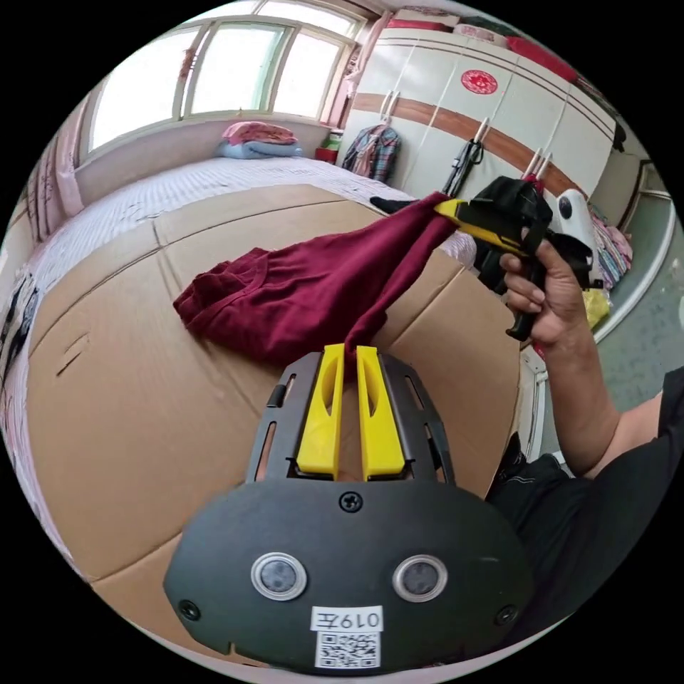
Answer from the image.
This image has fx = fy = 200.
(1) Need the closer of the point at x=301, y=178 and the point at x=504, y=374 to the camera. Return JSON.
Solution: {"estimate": "point at x=504, y=374"}
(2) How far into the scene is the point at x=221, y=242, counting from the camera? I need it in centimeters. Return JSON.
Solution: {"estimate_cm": 34.3}
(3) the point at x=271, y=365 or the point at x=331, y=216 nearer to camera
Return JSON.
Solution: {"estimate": "point at x=271, y=365"}
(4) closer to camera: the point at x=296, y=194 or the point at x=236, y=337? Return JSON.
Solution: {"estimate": "point at x=236, y=337"}
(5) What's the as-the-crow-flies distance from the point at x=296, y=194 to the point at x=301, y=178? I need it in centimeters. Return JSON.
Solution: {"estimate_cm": 42.9}
